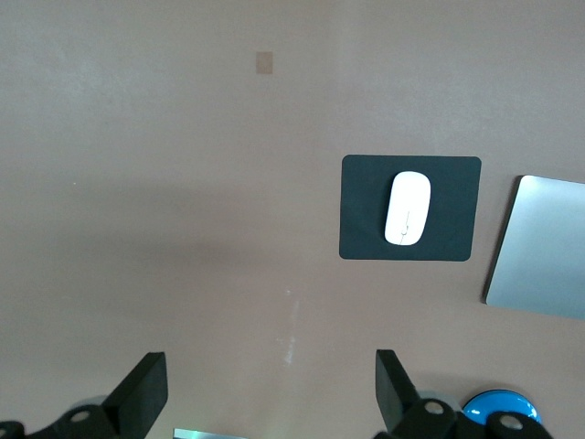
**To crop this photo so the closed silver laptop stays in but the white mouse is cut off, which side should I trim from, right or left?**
Left.

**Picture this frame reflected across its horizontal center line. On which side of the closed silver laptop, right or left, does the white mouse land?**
Left.

